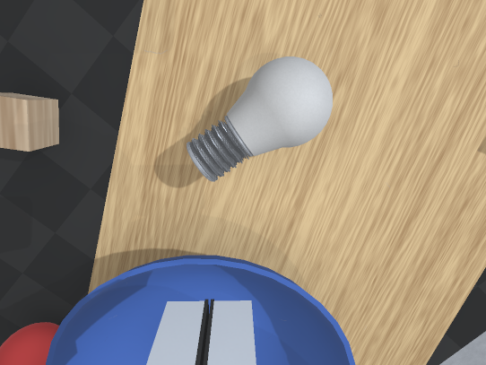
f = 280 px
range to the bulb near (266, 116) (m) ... 0.13
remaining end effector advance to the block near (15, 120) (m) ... 0.06
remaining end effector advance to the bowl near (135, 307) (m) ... 0.07
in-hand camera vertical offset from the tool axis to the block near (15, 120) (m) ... 0.06 up
